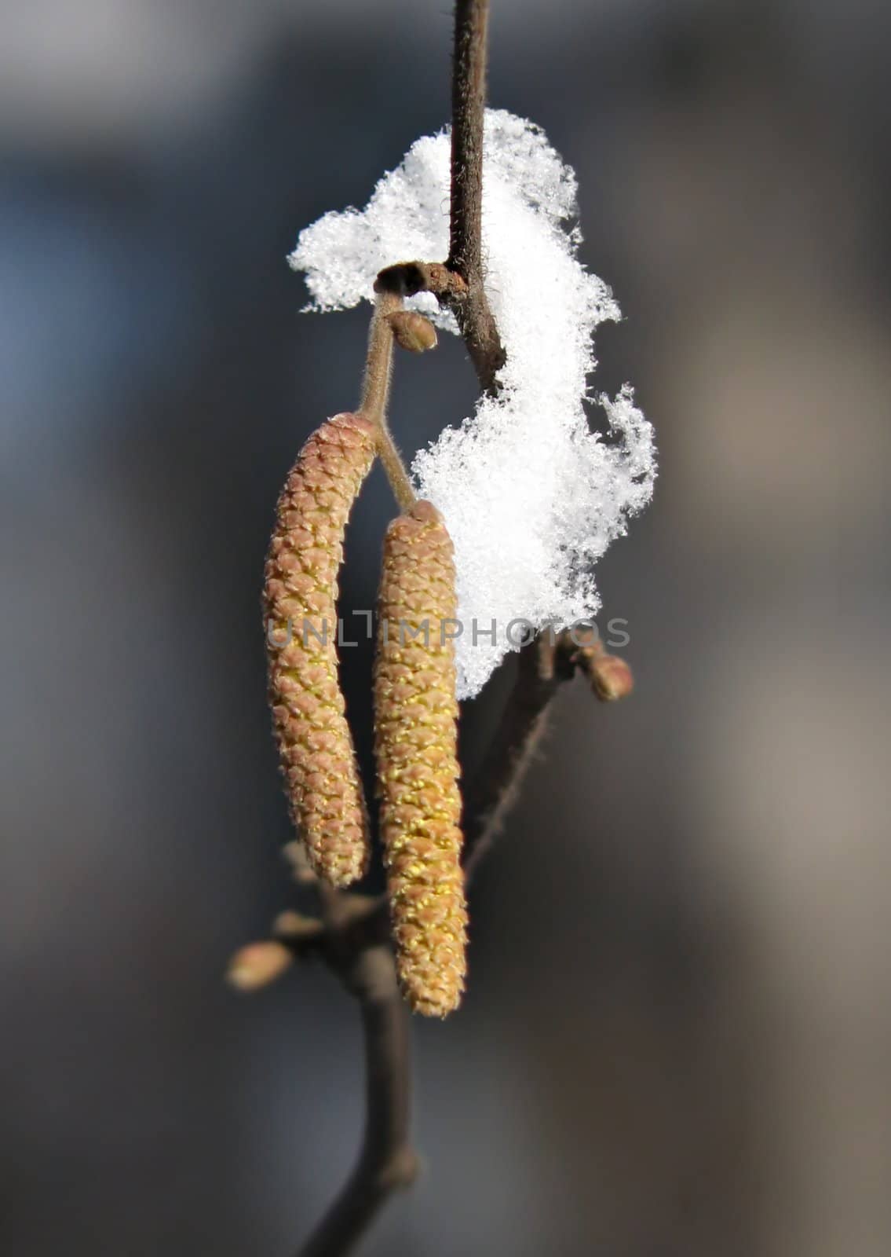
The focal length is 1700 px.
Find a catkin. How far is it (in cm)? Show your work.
Pixel: (420, 758)
Edges: (412, 509), (431, 1015)
Apparent size = √((431 - 412)² + (1015 - 509)²) = 506 px
Real size ≈ 3.3 cm
Depth = focal length × real size / apparent size = 1700 × 3.3 / 506 = 11.1 cm
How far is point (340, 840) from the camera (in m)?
0.11
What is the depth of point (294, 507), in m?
0.11
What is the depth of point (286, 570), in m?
0.11
